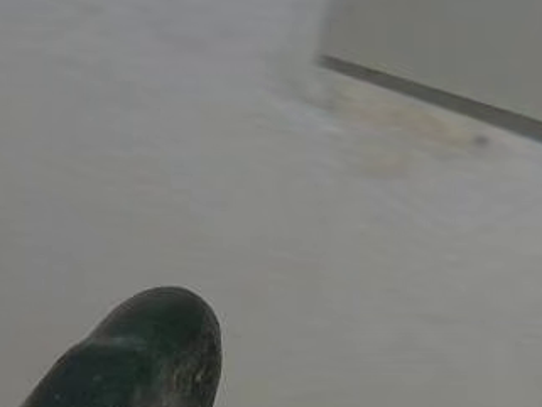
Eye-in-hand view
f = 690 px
How far away does the surface at (53, 61) sit from the point where this was shot? No need to be exact. -> 0.37 meters
Find the distance between the surface at (525, 314) and the camera. No need to be exact. -> 0.37 meters
Check whether the distance from the camera to the surface at (164, 174) exceeds 0.7 meters. (yes/no) -> no
Roughly how far is the surface at (525, 314) from the surface at (0, 54) in the actual scene? No need to be exact. -> 0.30 meters
The surface at (53, 88) is how far from the surface at (164, 174)? No need to be exact. -> 0.07 meters
Report the depth value at the surface at (338, 44). No need to be exact. -> 0.34 meters
How much distance separates the camera from the surface at (53, 88)? No need to be exact. -> 0.37 meters
